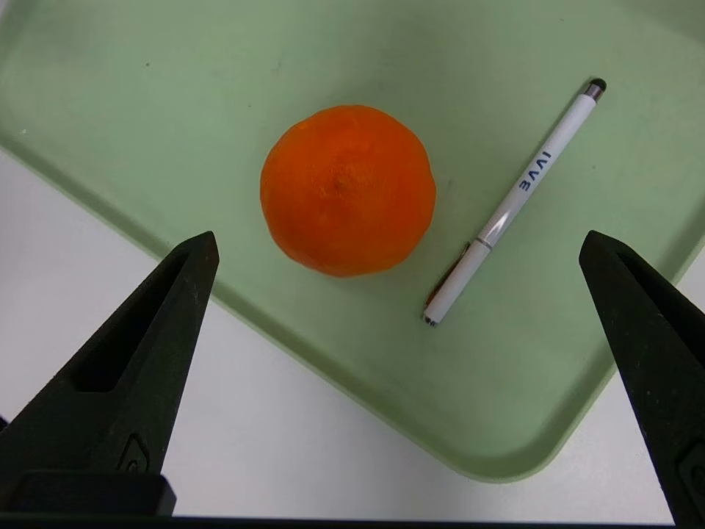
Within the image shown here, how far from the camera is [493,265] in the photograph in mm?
232

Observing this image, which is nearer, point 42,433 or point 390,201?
point 42,433

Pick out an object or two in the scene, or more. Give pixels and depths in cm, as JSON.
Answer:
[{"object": "pen", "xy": [510, 208], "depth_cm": 22.3}]

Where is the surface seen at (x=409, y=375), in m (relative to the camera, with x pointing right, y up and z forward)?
(0.029, -0.056, 0.240)

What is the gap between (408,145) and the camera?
0.171m

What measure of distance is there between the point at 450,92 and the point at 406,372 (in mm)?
142

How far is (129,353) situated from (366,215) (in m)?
0.106

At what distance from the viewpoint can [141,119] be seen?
0.269m

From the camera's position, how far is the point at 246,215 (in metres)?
0.256

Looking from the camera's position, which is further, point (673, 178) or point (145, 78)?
point (145, 78)

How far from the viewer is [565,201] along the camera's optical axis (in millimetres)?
226

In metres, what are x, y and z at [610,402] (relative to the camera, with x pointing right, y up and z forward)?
(0.122, -0.065, 0.223)

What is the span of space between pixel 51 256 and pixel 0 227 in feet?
0.134

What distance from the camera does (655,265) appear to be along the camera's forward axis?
0.716ft

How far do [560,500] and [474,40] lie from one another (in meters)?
0.229

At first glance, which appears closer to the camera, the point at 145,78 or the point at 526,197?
the point at 526,197

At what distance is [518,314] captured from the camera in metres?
0.229

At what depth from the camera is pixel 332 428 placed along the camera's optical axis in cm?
24.9
